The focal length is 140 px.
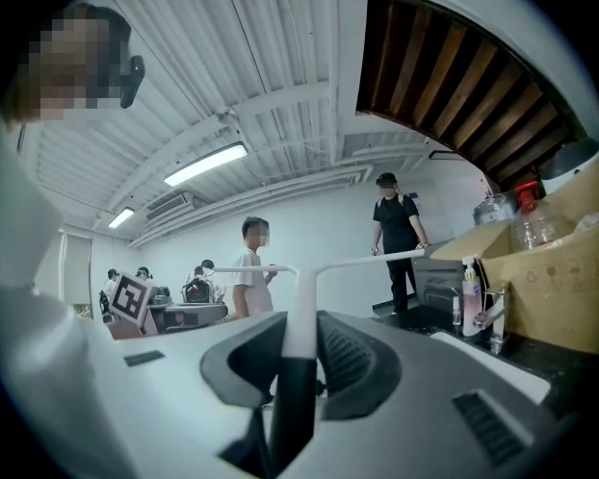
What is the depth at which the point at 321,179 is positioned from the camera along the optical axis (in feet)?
7.469

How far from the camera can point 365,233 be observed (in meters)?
2.329

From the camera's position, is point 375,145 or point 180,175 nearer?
point 180,175

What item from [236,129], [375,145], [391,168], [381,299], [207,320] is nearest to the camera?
[207,320]

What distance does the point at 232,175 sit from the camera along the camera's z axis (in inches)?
85.16

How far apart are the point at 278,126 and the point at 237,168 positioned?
93.9 centimetres

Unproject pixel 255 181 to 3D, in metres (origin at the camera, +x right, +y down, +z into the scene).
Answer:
(-0.783, -1.043, 2.430)

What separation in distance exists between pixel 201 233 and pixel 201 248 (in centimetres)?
33.7

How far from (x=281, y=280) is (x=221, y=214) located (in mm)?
1787

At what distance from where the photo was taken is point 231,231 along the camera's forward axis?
2675 millimetres

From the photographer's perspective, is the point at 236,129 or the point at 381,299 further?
the point at 381,299

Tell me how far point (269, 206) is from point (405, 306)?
2649 mm

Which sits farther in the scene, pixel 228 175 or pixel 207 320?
pixel 228 175

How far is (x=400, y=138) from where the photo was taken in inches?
73.16

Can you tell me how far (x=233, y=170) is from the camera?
2.065 meters

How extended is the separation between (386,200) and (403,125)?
3.009 ft

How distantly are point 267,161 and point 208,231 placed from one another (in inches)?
74.07

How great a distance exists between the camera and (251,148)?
1.546m

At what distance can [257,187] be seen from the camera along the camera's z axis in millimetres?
2589

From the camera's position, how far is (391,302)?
2.047m

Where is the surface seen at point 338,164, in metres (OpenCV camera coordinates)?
(0.631, -1.213, 2.159)

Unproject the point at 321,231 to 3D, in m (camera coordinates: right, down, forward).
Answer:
(0.369, -0.140, 2.443)

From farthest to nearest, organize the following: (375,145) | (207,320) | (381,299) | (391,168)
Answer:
(391,168) > (381,299) > (375,145) > (207,320)
